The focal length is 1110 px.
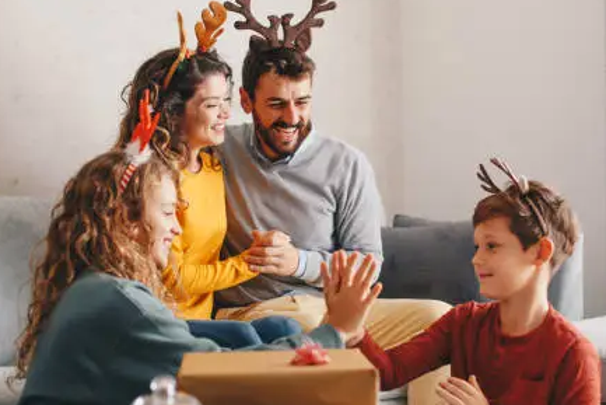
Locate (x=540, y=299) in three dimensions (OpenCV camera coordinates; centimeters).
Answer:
(42, 17, 195)

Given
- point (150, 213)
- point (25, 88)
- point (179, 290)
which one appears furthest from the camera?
point (25, 88)

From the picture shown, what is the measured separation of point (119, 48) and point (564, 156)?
1.60m

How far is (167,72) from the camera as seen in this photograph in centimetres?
258

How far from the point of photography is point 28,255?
8.68 feet

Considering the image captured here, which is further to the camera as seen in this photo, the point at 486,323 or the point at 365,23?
the point at 365,23

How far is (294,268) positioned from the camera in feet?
8.47

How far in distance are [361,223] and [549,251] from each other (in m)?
0.89

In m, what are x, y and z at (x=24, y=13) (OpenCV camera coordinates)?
(-0.76, -0.52, 3.03)

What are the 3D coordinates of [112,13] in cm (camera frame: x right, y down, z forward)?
(-56, -55, 324)

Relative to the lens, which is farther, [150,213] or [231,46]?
[231,46]

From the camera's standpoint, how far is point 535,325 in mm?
1931

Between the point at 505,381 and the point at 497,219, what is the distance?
0.93 feet

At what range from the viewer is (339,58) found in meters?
3.99

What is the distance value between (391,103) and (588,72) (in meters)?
0.78

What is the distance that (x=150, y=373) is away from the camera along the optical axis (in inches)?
62.6

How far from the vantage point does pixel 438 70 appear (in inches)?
166

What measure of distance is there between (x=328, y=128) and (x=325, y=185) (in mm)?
1183

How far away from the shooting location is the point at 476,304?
2086 mm

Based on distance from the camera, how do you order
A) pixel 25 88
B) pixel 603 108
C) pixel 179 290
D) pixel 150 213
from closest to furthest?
1. pixel 150 213
2. pixel 179 290
3. pixel 25 88
4. pixel 603 108

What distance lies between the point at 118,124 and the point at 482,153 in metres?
1.46

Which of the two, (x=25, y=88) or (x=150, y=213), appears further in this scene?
(x=25, y=88)

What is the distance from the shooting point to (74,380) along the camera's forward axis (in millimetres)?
1599
